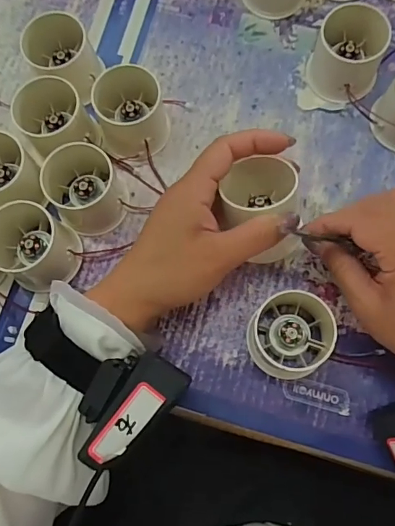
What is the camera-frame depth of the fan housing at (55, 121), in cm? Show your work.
Edges: (15, 94), (100, 144)
True size parallel to the image plane ~ 7.7 cm
Size in the image = sqrt((100 - 15)**2 + (144 - 94)**2) = 99 px
Focal length ~ 460 px
Depth = focal length * true size / size in the image = 460 * 7.7 / 99 = 35.8 cm
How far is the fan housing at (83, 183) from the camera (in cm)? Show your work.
Edges: (61, 146), (107, 232)
True size parallel to the image plane ~ 7.4 cm
Size in the image = sqrt((107 - 61)**2 + (232 - 146)**2) = 98 px
Depth = focal length * true size / size in the image = 460 * 7.4 / 98 = 34.7 cm
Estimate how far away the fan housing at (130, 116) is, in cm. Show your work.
Edges: (130, 64), (130, 157)
True size parallel to the image plane ~ 7.2 cm
Size in the image = 157 - 64 = 93 px
Depth = focal length * true size / size in the image = 460 * 7.2 / 93 = 35.6 cm
